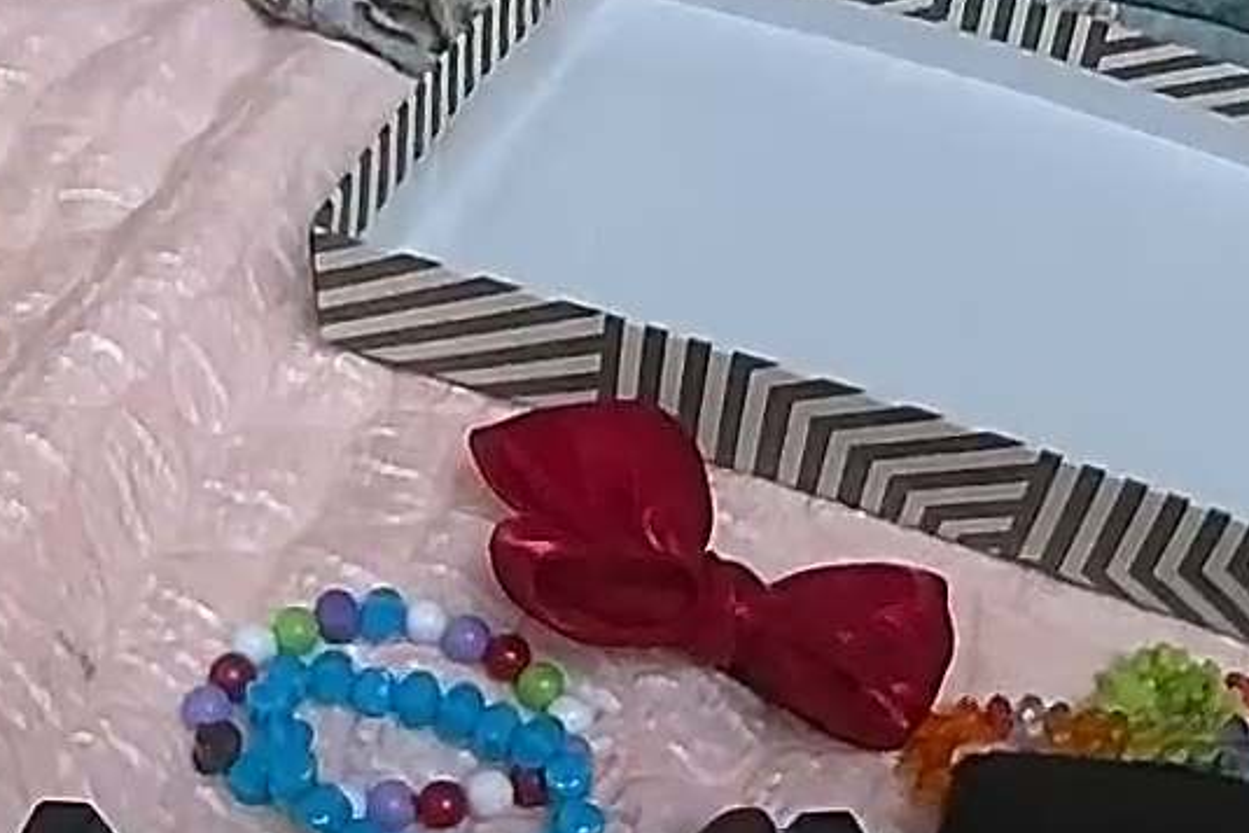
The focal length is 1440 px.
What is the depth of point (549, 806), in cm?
26.9
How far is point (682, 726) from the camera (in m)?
0.286
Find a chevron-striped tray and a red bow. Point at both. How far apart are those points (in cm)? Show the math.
Chevron-striped tray: pixel (1215, 330), depth ~ 37.8 cm
Red bow: pixel (603, 549), depth ~ 28.7 cm
Gap across the image ~ 20.5 cm
Depth gap = 37.8 - 28.7 = 9.1 cm
Distance = sqrt(gap across the image**2 + depth gap**2) = sqrt(20.5**2 + 9.1**2) = 22.4 cm
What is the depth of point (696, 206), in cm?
41.0
